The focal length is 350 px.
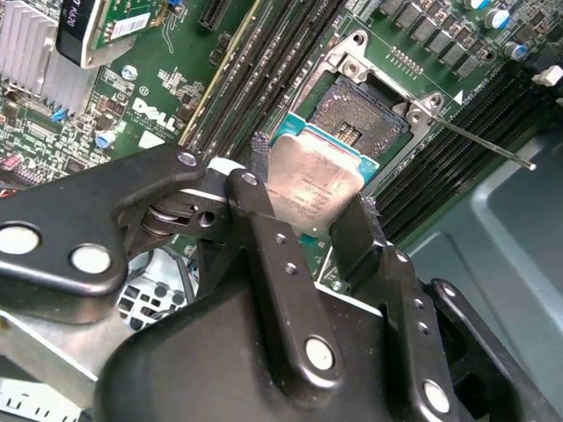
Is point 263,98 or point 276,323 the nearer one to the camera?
point 276,323

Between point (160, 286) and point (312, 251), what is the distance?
0.467 feet

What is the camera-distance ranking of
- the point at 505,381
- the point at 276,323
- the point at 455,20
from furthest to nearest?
the point at 455,20 → the point at 505,381 → the point at 276,323

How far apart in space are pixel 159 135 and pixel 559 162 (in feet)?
0.744

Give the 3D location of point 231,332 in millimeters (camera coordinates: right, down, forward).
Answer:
(-9, 23, 63)

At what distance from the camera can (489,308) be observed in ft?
0.582

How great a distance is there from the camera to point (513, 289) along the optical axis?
17.2 centimetres

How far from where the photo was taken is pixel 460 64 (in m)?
0.176

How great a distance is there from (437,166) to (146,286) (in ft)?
0.810

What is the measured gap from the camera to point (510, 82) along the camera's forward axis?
0.604 feet

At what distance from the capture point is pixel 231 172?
111 millimetres

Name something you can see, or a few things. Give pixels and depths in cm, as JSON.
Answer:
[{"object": "open socket", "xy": [357, 118], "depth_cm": 19.7}]

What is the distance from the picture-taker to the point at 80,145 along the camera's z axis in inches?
8.55

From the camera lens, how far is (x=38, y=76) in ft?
0.607

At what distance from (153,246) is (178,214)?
1.2 centimetres

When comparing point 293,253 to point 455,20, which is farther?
point 455,20

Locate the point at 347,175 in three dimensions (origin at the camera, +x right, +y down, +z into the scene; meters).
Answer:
(0.028, -0.014, 0.144)

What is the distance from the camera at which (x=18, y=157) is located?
22.1cm
